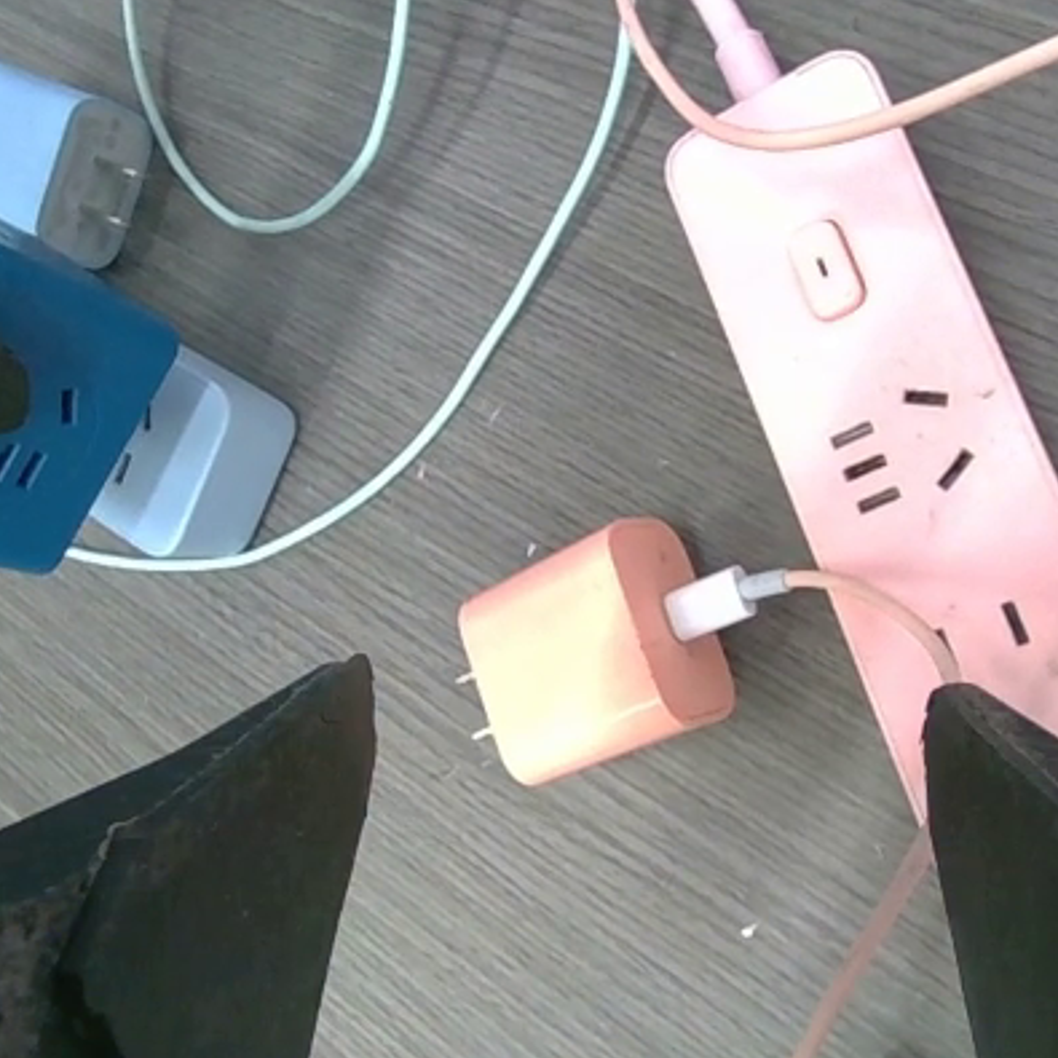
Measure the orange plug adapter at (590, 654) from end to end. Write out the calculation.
True size ≈ 4.0 cm
Edge pixels: (554, 555), (626, 752)
Apparent size = sqrt((626 - 554)^2 + (752 - 555)^2) = 210 px
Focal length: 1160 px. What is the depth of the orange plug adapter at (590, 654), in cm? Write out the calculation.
Distance from the camera = focal length * true size / apparent size = 1160 * 4.0 / 210 = 22.1 cm
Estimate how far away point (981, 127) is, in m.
0.23
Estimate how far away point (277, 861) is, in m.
0.12
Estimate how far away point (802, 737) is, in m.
0.24
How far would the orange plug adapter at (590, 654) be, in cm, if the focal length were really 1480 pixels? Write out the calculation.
Distance from the camera = focal length * true size / apparent size = 1480 * 4.0 / 210 = 28.2 cm
